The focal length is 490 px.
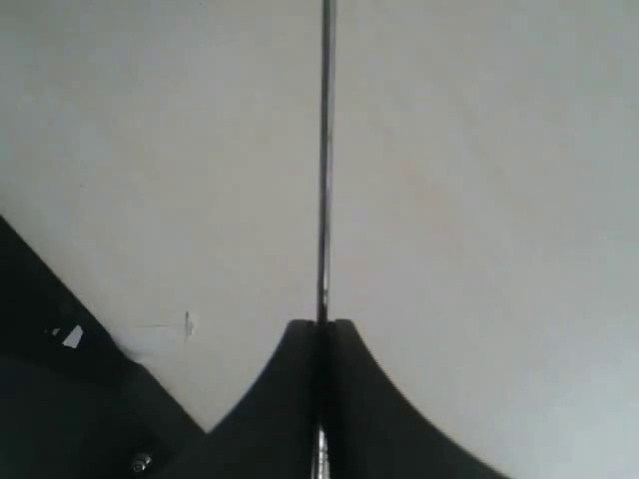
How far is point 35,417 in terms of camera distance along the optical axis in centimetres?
26.2

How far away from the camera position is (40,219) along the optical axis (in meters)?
0.250

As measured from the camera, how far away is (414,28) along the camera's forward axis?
208 millimetres

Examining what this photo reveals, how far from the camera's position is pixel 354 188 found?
0.743 ft

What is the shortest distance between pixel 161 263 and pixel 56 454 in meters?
0.127

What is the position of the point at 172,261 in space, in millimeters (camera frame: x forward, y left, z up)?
(246, 73, -21)

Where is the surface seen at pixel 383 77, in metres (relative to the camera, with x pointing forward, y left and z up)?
(0.214, -0.028, 0.062)

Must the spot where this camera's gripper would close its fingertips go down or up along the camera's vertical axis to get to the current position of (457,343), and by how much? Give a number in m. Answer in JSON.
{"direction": "down", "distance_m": 0.026}

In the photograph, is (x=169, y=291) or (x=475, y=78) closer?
(x=475, y=78)

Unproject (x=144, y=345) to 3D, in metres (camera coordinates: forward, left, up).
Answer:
(0.259, 0.091, -0.066)

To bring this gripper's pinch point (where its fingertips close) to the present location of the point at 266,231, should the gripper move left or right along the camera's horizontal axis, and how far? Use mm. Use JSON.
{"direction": "left", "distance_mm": 27}

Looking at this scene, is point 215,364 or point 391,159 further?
point 215,364

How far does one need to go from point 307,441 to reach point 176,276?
19.2cm

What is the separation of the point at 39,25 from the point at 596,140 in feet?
0.824

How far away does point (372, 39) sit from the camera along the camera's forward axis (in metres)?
0.211

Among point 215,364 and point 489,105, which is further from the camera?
point 215,364

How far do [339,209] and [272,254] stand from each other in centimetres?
4.1

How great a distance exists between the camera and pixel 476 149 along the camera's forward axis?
21.6 centimetres

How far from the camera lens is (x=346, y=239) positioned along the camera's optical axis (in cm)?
23.3

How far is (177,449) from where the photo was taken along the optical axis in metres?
0.248

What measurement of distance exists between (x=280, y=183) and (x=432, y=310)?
0.311ft

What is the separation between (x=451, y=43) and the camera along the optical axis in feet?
0.680

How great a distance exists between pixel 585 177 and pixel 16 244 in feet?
0.899

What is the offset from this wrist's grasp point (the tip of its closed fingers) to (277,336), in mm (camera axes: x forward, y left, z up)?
(128, 22, -25)

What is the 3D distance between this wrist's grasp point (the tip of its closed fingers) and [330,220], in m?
0.116
